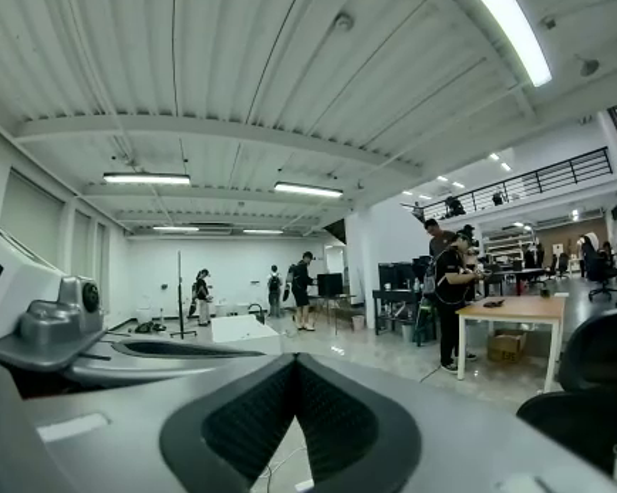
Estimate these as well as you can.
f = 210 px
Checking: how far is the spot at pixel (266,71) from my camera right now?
Approximately 149 cm
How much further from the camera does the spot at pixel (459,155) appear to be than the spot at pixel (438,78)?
Approximately 113 cm
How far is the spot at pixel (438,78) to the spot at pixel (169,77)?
Approximately 240 cm
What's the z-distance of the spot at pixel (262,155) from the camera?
Approximately 285 cm
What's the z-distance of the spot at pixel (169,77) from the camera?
Approximately 134 cm
